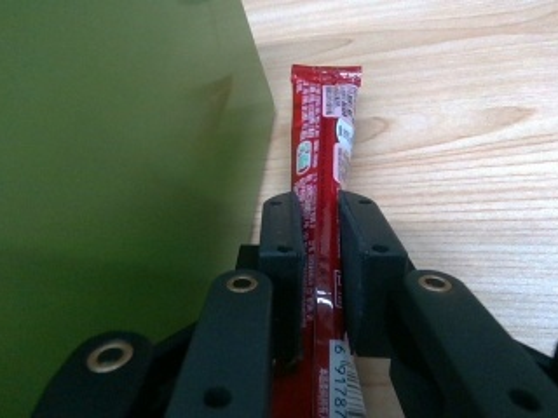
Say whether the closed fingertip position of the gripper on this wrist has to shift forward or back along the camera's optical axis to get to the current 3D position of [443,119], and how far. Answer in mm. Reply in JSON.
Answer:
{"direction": "forward", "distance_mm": 36}

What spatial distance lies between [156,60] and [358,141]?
0.301 ft

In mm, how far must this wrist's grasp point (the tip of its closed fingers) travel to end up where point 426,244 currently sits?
39

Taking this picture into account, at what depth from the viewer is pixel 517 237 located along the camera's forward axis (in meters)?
0.11

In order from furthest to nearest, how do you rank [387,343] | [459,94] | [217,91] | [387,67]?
[387,67], [459,94], [217,91], [387,343]

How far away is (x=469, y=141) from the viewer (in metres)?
0.14

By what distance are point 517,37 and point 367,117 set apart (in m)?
0.08

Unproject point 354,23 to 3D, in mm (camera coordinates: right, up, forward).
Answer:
(41, 100, 204)

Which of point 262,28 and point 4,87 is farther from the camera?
point 262,28

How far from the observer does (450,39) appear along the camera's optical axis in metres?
0.17

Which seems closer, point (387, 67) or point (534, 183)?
point (534, 183)

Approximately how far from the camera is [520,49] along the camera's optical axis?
16.0 centimetres

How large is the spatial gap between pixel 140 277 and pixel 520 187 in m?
0.12

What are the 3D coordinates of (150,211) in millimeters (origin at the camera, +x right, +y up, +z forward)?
(-27, -1, 81)

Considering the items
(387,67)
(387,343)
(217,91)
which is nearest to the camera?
(387,343)

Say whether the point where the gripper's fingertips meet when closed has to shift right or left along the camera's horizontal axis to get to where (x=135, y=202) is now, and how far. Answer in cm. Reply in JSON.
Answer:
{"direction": "left", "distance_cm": 3.8}

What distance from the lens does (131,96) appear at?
0.245 feet

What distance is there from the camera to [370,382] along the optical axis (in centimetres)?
8.9

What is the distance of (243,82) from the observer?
0.14 metres

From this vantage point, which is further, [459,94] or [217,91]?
[459,94]

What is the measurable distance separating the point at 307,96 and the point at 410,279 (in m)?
0.07

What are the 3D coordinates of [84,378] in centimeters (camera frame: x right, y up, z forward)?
(-2.5, -2.2, 4.9)

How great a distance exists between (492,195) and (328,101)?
6.2cm

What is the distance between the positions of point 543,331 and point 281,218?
7.5 cm

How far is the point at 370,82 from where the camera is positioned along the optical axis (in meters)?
0.17

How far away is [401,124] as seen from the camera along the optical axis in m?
0.15

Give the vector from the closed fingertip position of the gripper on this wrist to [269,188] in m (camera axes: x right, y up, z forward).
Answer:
(-0.012, 0.014, 0.038)
